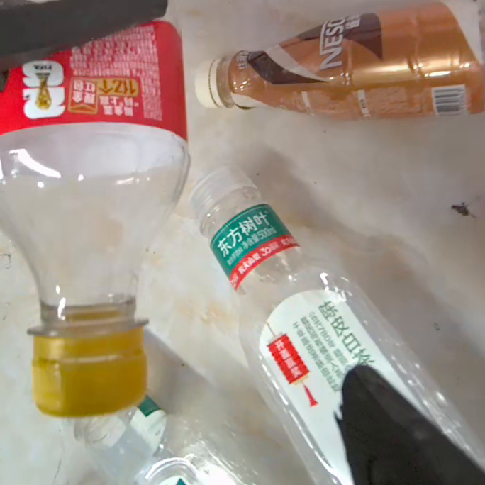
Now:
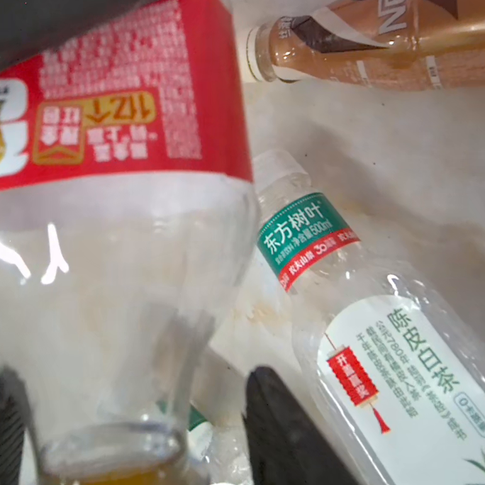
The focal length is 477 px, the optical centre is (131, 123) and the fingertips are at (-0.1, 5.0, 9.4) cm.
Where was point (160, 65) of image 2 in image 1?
[141, 64]
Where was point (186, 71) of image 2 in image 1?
[156, 70]
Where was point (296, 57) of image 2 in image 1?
[251, 87]
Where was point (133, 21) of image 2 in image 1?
[126, 35]
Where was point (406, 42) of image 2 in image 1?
[341, 78]
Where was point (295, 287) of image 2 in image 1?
[243, 286]
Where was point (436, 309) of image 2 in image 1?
[358, 301]
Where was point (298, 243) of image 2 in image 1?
[247, 246]
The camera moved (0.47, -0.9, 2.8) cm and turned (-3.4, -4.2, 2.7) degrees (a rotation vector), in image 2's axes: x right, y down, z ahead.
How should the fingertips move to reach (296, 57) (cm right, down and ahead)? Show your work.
In image 1: (251, 87)
Lens distortion: small
Corrected for the turn = (251, 87) rotated by (3.4, 4.2, -2.7) degrees = (287, 51)
Parallax in x = 287 - 296 = -9 px, too small to triangulate
Estimated depth ≈ 26.6 cm
Right of the camera ≈ 9.2 cm
Down from the camera ≈ -3.4 cm
From the fingertips = (right, down, depth) - fingertips = (9.2, -3.4, 26.6) - (-0.1, 5.0, 9.4) = (9.3, -8.4, 17.2) cm
Between the fingers? no
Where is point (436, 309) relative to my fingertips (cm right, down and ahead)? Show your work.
In image 1: (358, 301)
Lens distortion: small
Corrected for the turn = (358, 301) rotated by (3.4, 4.2, -2.7) degrees = (405, 264)
Parallax in y = 264 - 309 = -45 px
Pixels from centre = 264 - 123 = 141 px
Depth = (focal length * move down - pixels from centre * move ahead) / parallax = (477 * (-0.9) - 141 * 2.8) / (-45) = (-429.3 - 394.8) / (-45) = -824.1 / (-45) = 18.3 cm
Right of the camera ≈ 11.7 cm
Down from the camera ≈ 6.7 cm
From the fingertips = (right, down, depth) - fingertips = (11.7, 6.7, 18.3) - (-0.1, 5.0, 9.4) = (11.8, 1.7, 8.9) cm
Between the fingers? no
